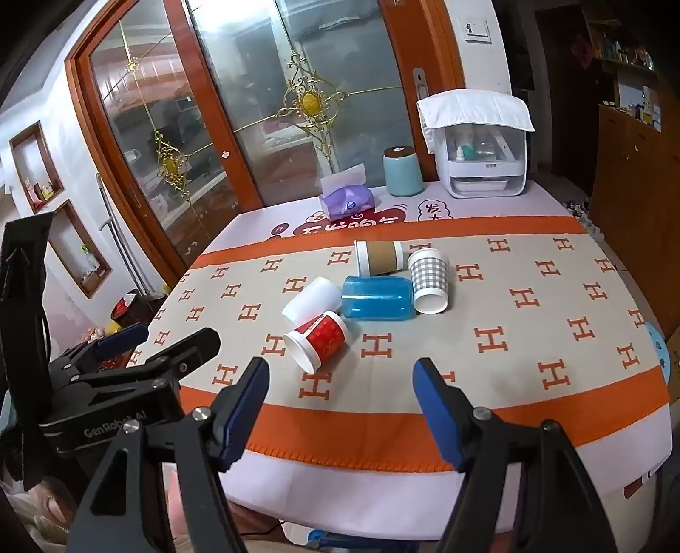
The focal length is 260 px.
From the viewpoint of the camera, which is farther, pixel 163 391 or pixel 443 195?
pixel 443 195

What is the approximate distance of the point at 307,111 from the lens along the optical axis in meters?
0.682

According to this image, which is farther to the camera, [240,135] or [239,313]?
[240,135]

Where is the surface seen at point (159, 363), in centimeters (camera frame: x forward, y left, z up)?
(10.4, 9.1, -3.6)

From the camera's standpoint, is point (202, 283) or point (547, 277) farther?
point (202, 283)

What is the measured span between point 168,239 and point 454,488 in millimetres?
1562

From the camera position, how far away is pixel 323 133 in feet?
2.431

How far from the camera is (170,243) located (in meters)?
1.215

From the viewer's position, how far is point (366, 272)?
1.509ft

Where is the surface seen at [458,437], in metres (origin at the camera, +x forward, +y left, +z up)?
(0.068, -0.038, -0.046)

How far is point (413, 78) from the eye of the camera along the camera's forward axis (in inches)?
21.71

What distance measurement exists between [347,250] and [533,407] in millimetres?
473

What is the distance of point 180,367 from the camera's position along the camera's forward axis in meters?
0.118

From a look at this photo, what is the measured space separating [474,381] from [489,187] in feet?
1.813

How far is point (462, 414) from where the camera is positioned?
2.97 inches

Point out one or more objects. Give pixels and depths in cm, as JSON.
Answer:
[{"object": "red paper cup", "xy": [319, 340], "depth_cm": 34.7}, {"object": "brown-sleeved paper cup", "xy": [378, 256], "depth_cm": 45.3}, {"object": "grey checked cup", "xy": [429, 279], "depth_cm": 37.0}, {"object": "white cup", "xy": [308, 300], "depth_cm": 41.3}, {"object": "blue translucent cup", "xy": [376, 297], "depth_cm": 38.5}]

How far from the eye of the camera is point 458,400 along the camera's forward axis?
83mm

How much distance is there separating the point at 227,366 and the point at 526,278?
0.564 meters
